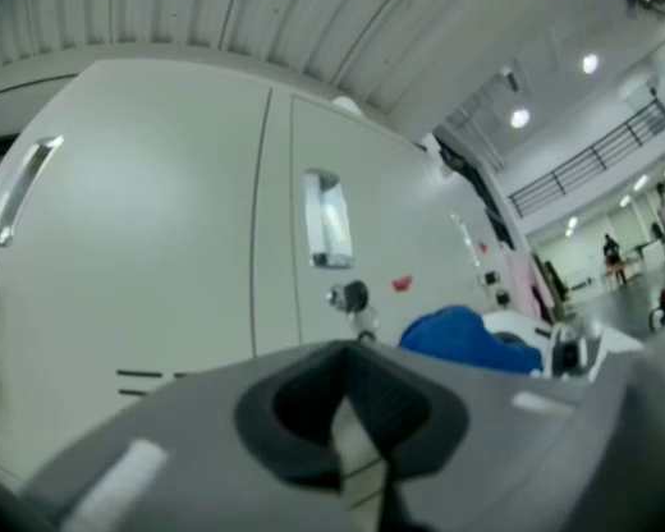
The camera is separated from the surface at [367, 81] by 93.1 cm.
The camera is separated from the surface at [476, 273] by 29.3 cm.
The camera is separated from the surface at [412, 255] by 21.7 cm.
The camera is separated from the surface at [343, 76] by 89.4 cm.
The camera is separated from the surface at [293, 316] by 13.4 cm.
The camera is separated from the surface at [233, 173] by 14.3 cm.
